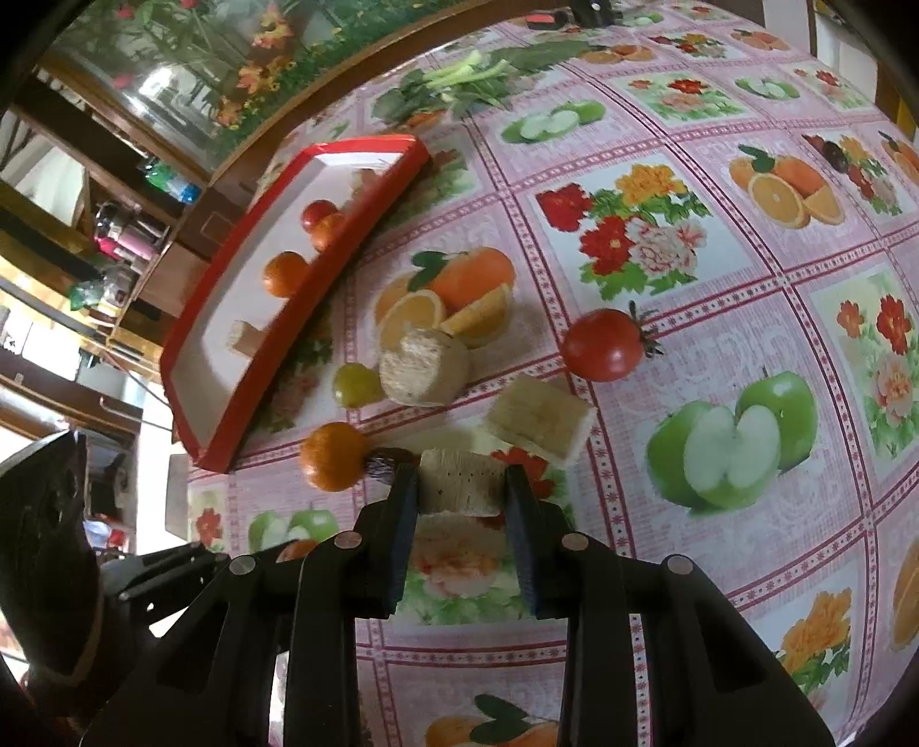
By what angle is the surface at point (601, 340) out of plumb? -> 73°
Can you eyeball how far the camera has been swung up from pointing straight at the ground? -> 32°
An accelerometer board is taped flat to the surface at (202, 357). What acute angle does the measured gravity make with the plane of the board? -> 85°
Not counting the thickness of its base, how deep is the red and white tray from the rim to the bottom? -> 0.027 m
